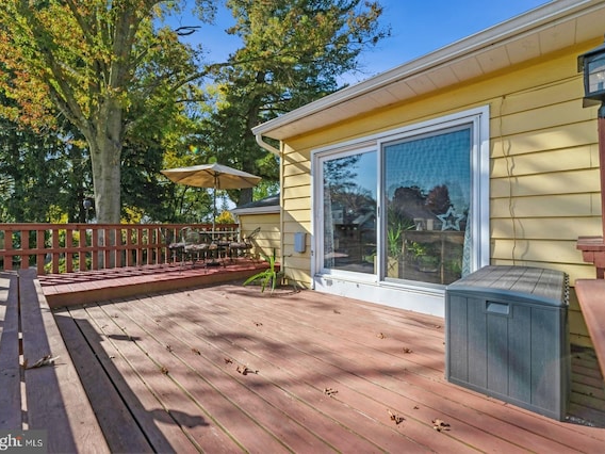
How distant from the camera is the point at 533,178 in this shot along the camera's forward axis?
2.60 meters

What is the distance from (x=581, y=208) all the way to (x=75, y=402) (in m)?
3.31

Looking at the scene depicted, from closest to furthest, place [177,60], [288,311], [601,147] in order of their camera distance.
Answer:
[601,147]
[288,311]
[177,60]

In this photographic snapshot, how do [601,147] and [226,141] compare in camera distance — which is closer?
[601,147]

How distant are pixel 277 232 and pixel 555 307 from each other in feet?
14.3

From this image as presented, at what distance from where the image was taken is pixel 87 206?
31.9 ft

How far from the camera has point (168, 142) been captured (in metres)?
12.1

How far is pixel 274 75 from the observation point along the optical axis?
1083cm

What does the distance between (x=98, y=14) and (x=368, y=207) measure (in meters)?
7.88

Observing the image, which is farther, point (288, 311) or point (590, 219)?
point (288, 311)

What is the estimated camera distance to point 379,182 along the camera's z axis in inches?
144

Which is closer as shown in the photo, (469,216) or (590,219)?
(590,219)

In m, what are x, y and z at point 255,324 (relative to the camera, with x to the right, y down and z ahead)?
(-0.44, 0.92, 3.05)

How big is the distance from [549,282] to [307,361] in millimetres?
1616

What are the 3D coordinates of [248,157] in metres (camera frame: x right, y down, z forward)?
(-1.94, -2.55, 11.79)

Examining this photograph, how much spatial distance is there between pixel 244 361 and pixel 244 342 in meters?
0.36

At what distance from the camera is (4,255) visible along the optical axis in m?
4.39

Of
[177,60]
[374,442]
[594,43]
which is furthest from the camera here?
[177,60]

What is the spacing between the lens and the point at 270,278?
494 centimetres

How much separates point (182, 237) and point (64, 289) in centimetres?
226

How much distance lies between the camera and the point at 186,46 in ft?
28.2

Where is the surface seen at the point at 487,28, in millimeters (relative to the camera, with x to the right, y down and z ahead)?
(1394, -1496, 2364)

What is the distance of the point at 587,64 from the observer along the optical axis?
1807mm
